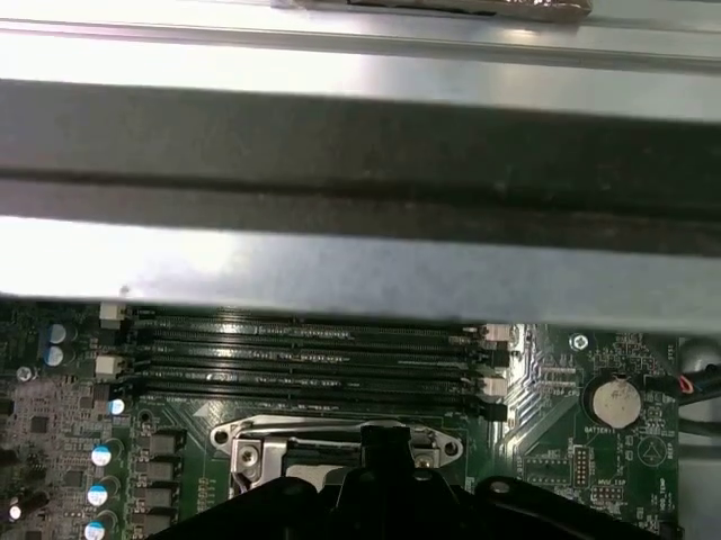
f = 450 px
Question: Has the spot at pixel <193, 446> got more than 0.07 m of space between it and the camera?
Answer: yes

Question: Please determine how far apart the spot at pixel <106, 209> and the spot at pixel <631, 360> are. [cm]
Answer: 20.7 cm

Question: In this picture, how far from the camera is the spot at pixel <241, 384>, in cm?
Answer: 18.2 cm

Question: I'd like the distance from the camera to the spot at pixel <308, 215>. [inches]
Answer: 1.5 in

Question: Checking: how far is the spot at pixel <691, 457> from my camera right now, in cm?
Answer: 19.9 cm

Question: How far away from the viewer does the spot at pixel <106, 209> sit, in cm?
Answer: 3.8 cm

